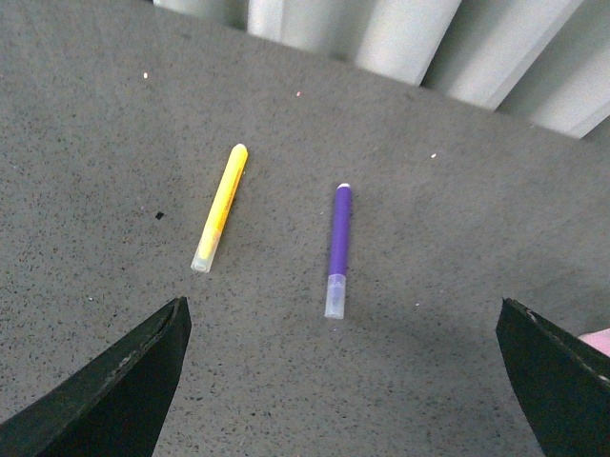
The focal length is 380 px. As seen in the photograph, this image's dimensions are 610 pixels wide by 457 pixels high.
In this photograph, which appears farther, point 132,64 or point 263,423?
point 132,64

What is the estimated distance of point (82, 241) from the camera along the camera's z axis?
1.016ft

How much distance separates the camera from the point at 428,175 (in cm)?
42.2

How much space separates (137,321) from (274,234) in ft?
0.437

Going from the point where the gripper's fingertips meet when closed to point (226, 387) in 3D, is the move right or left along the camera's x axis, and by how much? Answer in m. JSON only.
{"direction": "left", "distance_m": 0.066}

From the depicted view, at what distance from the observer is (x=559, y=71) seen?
47.8 cm

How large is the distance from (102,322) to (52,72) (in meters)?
0.286

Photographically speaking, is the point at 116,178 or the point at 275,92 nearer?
the point at 116,178

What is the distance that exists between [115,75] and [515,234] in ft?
1.521

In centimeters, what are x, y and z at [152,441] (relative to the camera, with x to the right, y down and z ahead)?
(-3.3, 4.5, 8.2)

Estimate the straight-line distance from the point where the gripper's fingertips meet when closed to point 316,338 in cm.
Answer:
21.4

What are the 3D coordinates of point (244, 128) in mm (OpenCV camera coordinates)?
(-64, -113, 404)

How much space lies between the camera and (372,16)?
451mm

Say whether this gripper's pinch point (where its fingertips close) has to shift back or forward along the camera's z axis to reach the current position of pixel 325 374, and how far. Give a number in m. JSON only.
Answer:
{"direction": "forward", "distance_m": 0.192}

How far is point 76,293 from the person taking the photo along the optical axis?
0.288 m

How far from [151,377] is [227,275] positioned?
24.1cm

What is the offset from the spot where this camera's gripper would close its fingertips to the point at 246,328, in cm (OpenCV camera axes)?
(-5.5, 5.3, 19.8)

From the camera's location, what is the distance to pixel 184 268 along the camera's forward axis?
31.4cm

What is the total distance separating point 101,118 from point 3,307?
199 millimetres

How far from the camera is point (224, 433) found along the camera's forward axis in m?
0.260

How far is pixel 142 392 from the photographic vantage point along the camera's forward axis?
0.076 m

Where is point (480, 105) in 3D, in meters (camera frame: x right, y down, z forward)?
(0.233, -0.170, 0.500)

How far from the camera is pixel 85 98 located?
1.267ft

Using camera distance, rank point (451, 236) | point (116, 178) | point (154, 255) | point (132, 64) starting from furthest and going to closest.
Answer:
point (132, 64) > point (451, 236) > point (116, 178) > point (154, 255)

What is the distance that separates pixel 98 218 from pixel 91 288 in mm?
64

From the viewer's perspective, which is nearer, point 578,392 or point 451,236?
point 578,392

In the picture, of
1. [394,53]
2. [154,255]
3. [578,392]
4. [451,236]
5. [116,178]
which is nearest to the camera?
[578,392]
